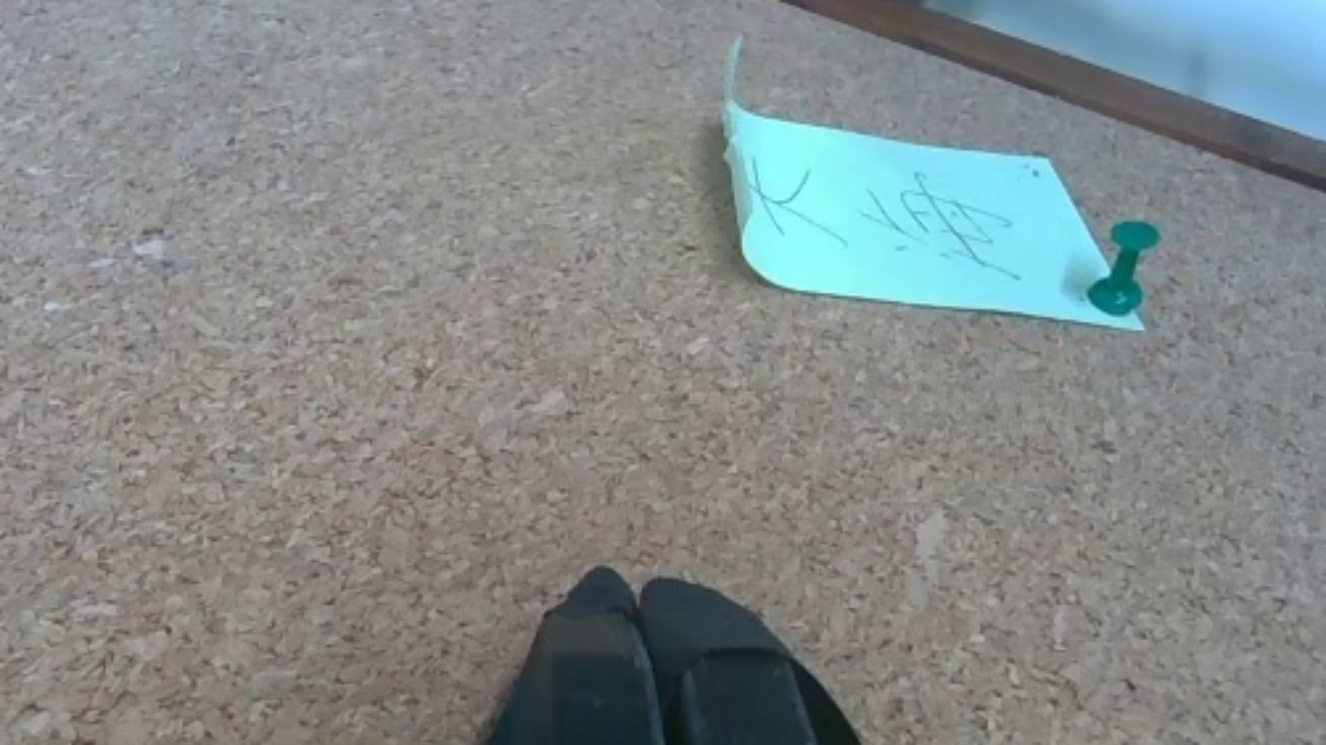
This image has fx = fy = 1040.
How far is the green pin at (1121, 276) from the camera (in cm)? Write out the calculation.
Actual span ~ 1.5 cm
Edges: (1108, 313), (1142, 222)
Span in pixels = sqrt((1142 - 1108)**2 + (313 - 222)**2) = 97 px
Distance = focal length * actual span / span in pixels = 1040 * 1.5 / 97 = 16.1 cm
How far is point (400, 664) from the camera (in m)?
0.101
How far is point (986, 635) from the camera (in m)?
0.113
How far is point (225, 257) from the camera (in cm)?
14.1
